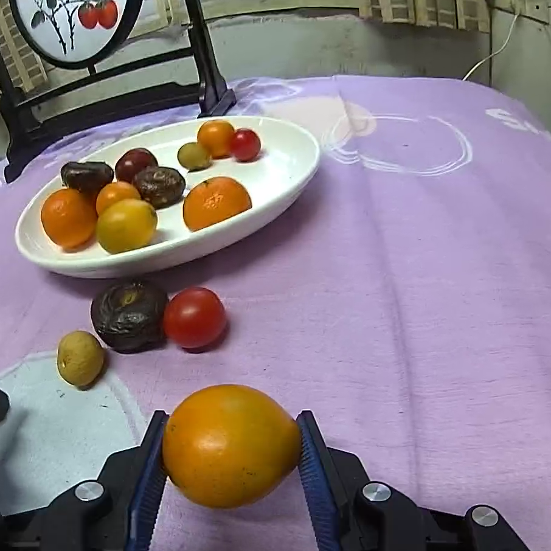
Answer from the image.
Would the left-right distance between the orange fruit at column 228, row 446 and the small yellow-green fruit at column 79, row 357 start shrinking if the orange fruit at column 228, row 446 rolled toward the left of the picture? yes
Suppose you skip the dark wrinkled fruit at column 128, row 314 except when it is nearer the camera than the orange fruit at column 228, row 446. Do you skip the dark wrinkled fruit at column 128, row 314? yes
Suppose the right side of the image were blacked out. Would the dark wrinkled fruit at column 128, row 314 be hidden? no
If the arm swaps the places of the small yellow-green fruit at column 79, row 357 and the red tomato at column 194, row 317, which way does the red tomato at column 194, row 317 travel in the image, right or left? left
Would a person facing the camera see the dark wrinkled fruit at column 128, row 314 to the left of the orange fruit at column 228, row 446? no
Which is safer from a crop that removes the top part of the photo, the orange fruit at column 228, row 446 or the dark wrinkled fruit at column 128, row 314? the orange fruit
